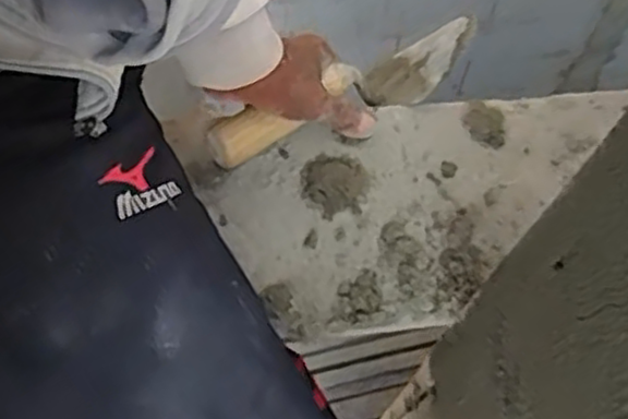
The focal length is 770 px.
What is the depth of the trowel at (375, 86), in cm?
64.1
